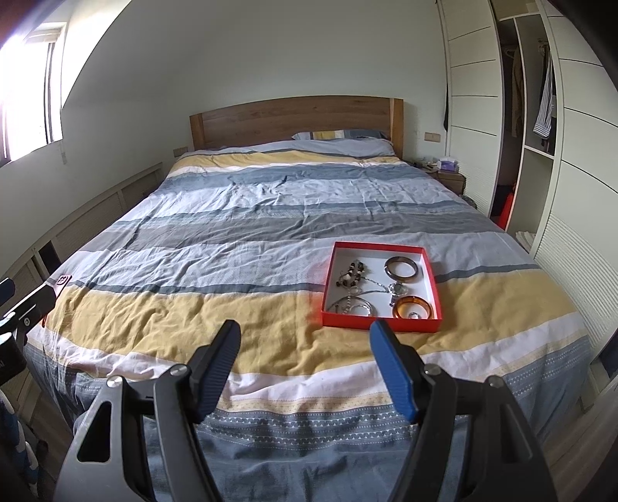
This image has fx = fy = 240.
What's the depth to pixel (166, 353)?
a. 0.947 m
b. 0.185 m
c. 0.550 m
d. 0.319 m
d. 0.319 m
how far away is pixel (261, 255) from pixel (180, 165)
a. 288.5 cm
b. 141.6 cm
b. 141.6 cm
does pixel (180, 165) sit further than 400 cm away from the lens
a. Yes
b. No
b. No
